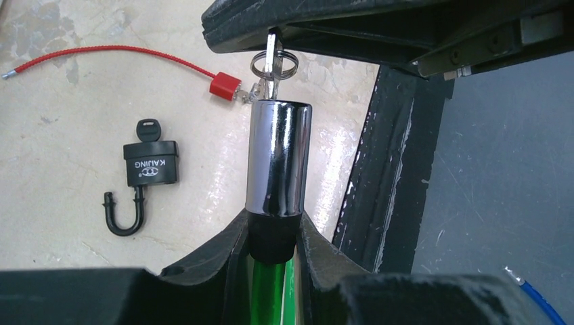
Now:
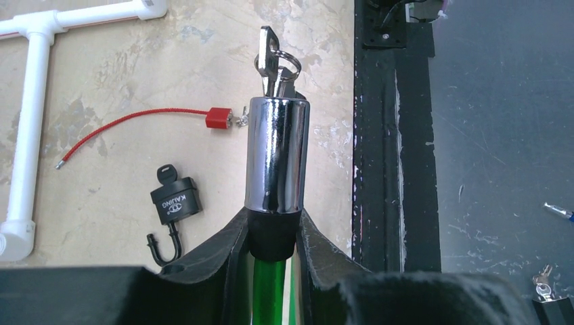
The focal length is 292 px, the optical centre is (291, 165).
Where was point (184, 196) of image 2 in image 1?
[164, 162]
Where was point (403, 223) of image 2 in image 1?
[381, 252]
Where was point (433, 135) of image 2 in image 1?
[430, 175]
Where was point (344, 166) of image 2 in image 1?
[340, 179]
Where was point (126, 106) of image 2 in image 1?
[116, 34]
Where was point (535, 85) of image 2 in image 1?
[524, 156]
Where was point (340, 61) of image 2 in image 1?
[364, 70]
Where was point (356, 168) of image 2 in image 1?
[351, 184]
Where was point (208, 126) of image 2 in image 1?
[211, 91]
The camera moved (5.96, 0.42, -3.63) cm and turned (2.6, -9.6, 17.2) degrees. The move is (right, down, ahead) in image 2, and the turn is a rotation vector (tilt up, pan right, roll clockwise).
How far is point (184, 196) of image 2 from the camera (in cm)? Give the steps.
Same point in image 1: (164, 162)
Lens distortion: small
With the camera's turn undone = (164, 162) rotated by (-2.6, 9.6, -17.2) degrees = (224, 204)
Shift in x = 224 - 184 = 40 px
Pixels from centre = 224 - 291 = -67 px
Depth = (focal length × move right - pixels from centre × move ahead) / shift = (292 × 5.96 - (-67) × (-3.63)) / 40 = (1740.32 - 243.21) / 40 = 1497.11 / 40 = 37.4 cm
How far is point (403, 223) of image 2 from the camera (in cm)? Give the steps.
Same point in image 1: (381, 252)
Lens distortion: small
With the camera's turn undone = (381, 252) rotated by (-2.6, 9.6, -17.2) degrees = (466, 233)
Shift in x = 466 - 403 = 63 px
Pixels from centre = 466 - 291 = 175 px
Depth = (focal length × move right - pixels from centre × move ahead) / shift = (292 × 5.96 - 175 × (-3.63)) / 63 = (1740.32 - (-635.25)) / 63 = 2375.57 / 63 = 37.7 cm
